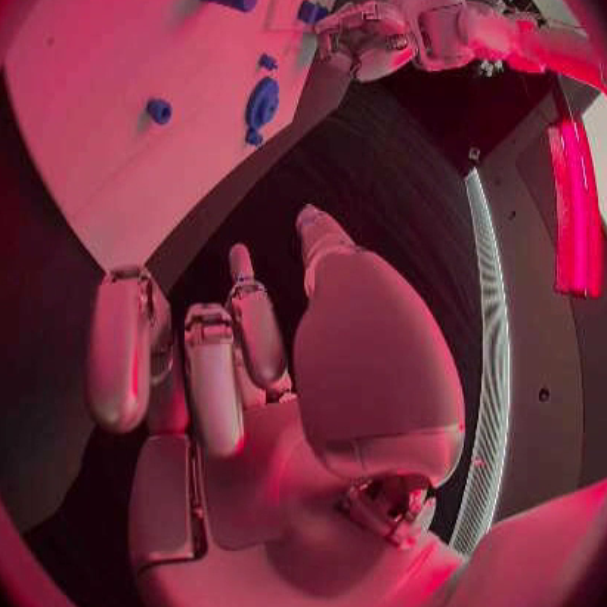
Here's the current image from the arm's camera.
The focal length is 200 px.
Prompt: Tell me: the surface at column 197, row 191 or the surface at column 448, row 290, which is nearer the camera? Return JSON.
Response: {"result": "surface at column 197, row 191"}

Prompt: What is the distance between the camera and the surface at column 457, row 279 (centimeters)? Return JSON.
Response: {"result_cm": 131.2}

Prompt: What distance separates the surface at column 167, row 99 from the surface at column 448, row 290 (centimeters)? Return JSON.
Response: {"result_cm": 164.0}

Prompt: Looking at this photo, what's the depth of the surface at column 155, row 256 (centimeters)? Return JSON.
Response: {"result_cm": 20.1}

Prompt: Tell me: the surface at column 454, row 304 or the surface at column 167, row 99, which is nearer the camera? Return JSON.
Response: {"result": "surface at column 167, row 99"}

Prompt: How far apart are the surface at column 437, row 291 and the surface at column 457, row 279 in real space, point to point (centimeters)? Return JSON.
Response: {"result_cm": 33.0}

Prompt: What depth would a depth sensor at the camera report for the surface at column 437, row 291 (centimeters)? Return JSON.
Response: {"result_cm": 119.5}

